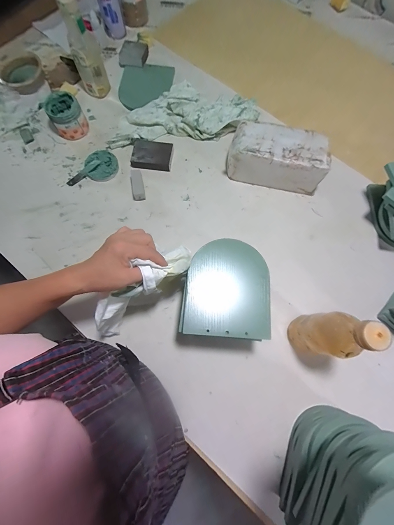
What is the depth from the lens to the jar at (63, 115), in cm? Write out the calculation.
Opposite edges: (53, 92), (79, 139)
True size across the view: about 13.9 cm
Apparent size = sqrt((79 - 53)^2 + (139 - 92)^2) = 54 px
Focal length: about 240 px
Distance = focal length * true size / apparent size = 240 * 13.9 / 54 = 61.8 cm
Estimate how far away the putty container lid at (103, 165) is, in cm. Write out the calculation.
Opposite edges: (83, 166), (119, 166)
True size across the view: about 9.0 cm
Apparent size = 119 - 83 = 36 px
Distance = focal length * true size / apparent size = 240 * 9.0 / 36 = 60.0 cm
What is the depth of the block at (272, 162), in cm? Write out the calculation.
Opposite edges: (229, 147), (330, 167)
True size across the view: about 24.9 cm
Apparent size = sqrt((330 - 229)^2 + (167 - 147)^2) = 103 px
Distance = focal length * true size / apparent size = 240 * 24.9 / 103 = 58.0 cm
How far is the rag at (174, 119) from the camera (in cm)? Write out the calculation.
Opposite edges: (120, 122), (258, 110)
True size across the view: about 37.0 cm
Apparent size = sqrt((258 - 120)^2 + (122 - 110)^2) = 139 px
Distance = focal length * true size / apparent size = 240 * 37.0 / 139 = 63.9 cm
